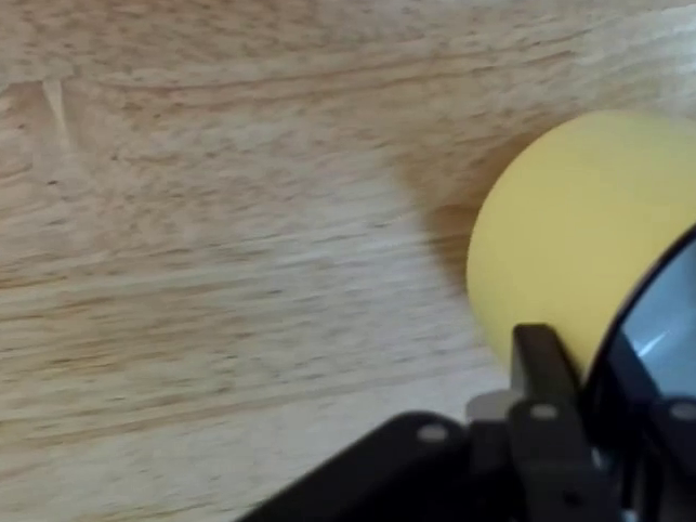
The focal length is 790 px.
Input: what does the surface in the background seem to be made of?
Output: light-coloured wood
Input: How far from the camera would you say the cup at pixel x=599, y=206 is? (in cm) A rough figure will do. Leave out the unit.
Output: 17
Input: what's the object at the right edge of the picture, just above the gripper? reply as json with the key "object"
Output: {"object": "yellow cup"}
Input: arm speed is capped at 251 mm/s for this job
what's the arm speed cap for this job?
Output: the arm speed is capped at 251 mm/s.
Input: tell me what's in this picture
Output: a black gripper is at the rim of a yellow cup with a dark edge, over a light wood-grain surface.
